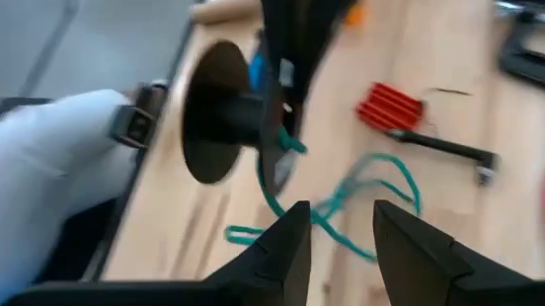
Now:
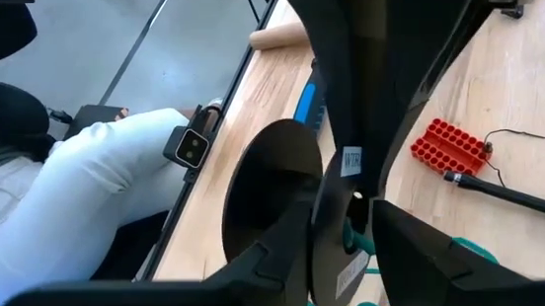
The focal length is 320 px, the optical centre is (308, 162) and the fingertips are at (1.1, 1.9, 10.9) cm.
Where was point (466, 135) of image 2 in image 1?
[404, 96]
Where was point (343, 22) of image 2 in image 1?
out of view
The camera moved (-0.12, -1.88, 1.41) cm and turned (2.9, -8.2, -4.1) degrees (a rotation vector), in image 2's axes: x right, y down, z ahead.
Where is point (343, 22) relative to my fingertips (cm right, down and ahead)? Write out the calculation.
In image 1: out of view, so can't triangulate
Depth ≈ 9.0 cm
Right of the camera = (x - centre x) · depth / focal length = (343 - 308) · 9.0 / 320 = 1.0 cm
Down from the camera = (y - centre y) · depth / focal length = (22 - 162) · 9.0 / 320 = -3.9 cm
Offset = (right, down, depth) - fingertips = (1.0, -3.9, 9.0) - (1.1, 1.9, 10.9) = (-0.1, -5.8, -1.9) cm
Would the fingertips close on that exact spot? no
